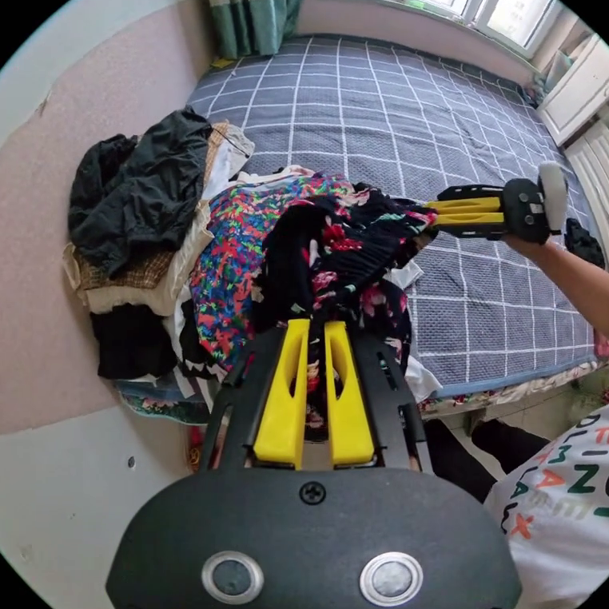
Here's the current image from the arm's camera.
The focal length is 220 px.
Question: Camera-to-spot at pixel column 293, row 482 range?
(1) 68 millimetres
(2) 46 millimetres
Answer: 2

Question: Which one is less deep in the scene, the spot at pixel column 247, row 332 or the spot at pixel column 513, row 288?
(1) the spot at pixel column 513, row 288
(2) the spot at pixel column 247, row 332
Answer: 2

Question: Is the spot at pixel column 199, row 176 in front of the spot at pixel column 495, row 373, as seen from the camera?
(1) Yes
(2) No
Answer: 1

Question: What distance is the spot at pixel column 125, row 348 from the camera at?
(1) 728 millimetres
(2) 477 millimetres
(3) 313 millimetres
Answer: 2

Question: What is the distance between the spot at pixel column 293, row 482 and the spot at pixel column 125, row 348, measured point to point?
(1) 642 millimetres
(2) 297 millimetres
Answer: 1

